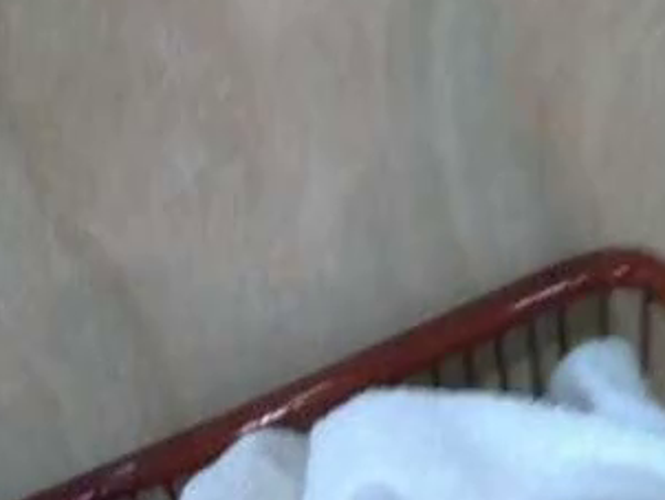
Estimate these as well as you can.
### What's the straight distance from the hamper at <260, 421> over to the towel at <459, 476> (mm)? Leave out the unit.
109

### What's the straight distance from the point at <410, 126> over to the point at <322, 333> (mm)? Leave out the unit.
99

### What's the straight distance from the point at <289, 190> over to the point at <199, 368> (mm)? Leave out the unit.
95

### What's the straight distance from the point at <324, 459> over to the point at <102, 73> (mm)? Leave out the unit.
168

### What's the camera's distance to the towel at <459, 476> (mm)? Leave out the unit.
323

